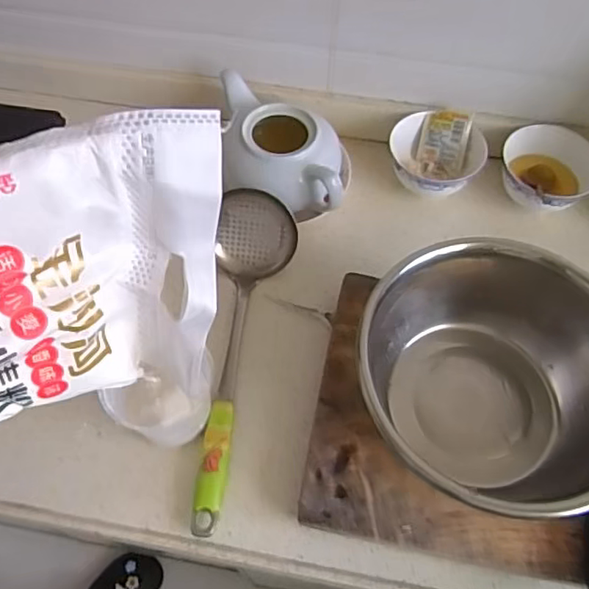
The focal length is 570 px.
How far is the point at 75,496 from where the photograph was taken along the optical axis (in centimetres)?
52.1

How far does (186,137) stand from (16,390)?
20.6cm

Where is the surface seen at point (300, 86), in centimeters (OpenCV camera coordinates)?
(0.7, -26.1, 71.4)

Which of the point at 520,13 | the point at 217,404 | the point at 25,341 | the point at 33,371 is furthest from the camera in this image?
the point at 520,13

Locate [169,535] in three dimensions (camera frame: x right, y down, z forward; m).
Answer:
(-0.111, 0.215, 0.506)

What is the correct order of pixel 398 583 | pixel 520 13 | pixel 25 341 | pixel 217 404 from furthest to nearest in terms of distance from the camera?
pixel 520 13 > pixel 217 404 > pixel 398 583 > pixel 25 341

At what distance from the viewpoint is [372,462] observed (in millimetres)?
503

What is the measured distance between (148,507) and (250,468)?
98mm

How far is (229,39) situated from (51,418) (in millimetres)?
471

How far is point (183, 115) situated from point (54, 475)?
0.374m

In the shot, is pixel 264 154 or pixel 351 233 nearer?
pixel 264 154

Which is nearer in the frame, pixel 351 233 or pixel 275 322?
pixel 275 322

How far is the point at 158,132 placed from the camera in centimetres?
33.1

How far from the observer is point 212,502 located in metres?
0.503

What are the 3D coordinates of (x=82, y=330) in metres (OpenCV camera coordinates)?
(-0.144, 0.025, 0.385)

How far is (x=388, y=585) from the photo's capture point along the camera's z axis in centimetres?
48.6

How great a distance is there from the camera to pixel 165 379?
524 mm

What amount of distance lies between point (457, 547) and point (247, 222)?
37.8 cm

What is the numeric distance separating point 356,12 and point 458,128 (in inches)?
7.08

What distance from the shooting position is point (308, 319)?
2.020ft

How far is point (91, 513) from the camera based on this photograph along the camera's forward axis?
1.684 ft

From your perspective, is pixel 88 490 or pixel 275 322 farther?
pixel 275 322

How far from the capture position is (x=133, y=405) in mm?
512
